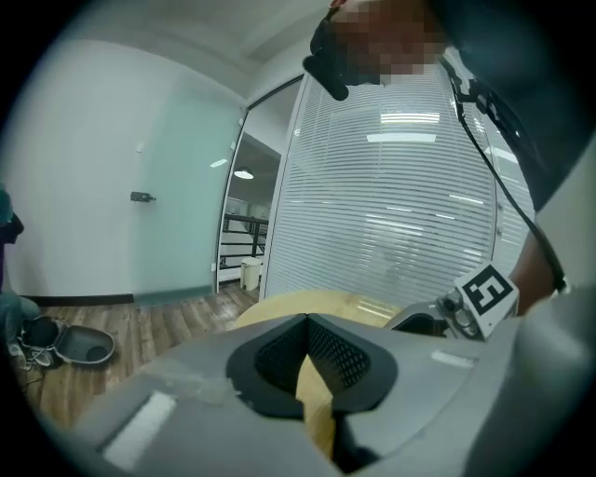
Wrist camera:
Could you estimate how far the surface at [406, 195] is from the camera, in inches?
19.6
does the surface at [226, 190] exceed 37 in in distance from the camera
yep
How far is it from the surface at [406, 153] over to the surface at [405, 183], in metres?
0.153
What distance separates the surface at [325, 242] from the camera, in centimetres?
71.0
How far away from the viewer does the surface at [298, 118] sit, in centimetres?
83.8
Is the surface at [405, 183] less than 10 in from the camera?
nope
